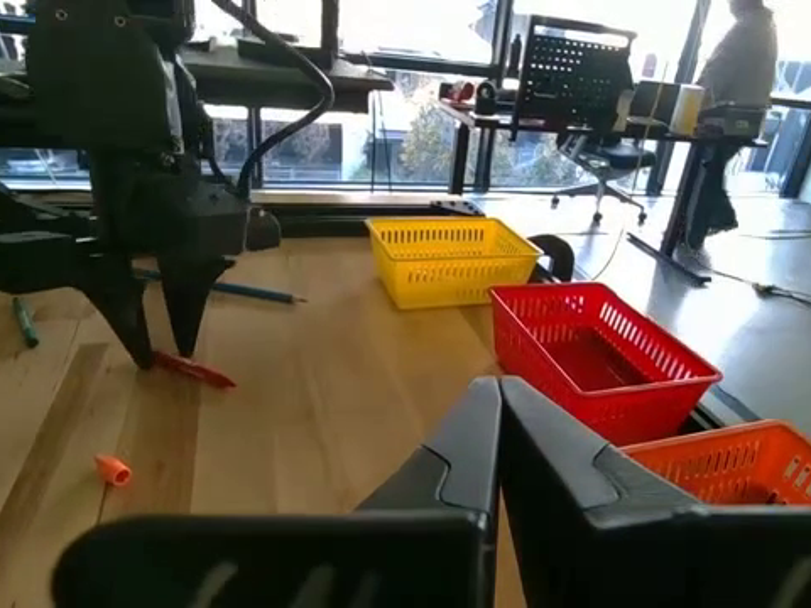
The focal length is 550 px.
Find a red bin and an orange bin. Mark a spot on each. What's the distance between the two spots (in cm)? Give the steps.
Red bin: at (588, 352), depth ≈ 47.3 cm
Orange bin: at (754, 463), depth ≈ 32.0 cm
Difference in the image plane ≈ 8.0 cm
Depth difference = 47.3 - 32.0 = 15.3 cm
Distance = sqrt(difference in the image plane^2 + depth difference^2) = sqrt(8.0^2 + 15.3^2) = 17.3 cm
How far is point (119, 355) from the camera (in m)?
0.40
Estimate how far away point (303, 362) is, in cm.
42.1
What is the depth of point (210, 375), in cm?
38.6
